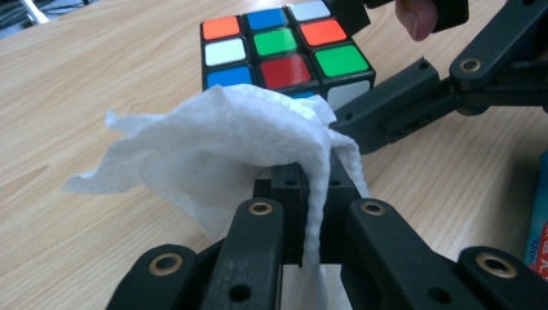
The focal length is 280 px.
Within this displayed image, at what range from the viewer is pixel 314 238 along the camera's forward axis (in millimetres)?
77

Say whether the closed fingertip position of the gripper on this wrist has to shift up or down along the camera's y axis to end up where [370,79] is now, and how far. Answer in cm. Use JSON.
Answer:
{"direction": "up", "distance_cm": 3.2}

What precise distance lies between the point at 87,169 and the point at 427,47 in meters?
0.304

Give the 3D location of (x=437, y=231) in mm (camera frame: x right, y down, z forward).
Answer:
(96, 45, 163)

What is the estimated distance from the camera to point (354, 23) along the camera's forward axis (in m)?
0.135

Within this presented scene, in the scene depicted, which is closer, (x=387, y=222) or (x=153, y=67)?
(x=387, y=222)

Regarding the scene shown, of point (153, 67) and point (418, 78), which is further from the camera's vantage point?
point (153, 67)

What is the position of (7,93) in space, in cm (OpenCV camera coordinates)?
(-22.9, -5.3, 24.0)

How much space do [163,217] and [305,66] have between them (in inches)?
5.13

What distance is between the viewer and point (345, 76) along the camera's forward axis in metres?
0.088

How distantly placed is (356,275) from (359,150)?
4.0 cm

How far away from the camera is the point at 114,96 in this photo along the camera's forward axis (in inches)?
9.23

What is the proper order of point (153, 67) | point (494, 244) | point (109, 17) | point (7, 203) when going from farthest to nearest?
point (109, 17) > point (153, 67) > point (7, 203) > point (494, 244)

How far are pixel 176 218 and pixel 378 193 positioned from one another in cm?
12.7

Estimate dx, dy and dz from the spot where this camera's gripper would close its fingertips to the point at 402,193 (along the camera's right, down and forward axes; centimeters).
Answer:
(7.2, 1.7, 6.4)

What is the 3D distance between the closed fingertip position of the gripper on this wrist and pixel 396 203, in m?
0.092

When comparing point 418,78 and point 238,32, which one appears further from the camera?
point 238,32

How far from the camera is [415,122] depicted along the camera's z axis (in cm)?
9.1

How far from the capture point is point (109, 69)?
0.255 metres

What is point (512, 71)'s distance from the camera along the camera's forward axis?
0.259ft

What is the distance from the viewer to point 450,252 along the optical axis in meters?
0.156

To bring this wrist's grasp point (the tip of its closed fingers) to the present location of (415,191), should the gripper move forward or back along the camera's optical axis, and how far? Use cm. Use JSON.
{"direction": "forward", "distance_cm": 6.5}

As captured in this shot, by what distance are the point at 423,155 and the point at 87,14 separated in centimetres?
36.9

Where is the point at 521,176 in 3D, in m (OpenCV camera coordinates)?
(0.163, 0.014, 0.183)

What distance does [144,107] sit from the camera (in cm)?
22.6

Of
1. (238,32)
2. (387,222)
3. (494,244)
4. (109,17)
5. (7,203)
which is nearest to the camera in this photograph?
(387,222)

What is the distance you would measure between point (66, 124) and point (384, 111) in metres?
0.236
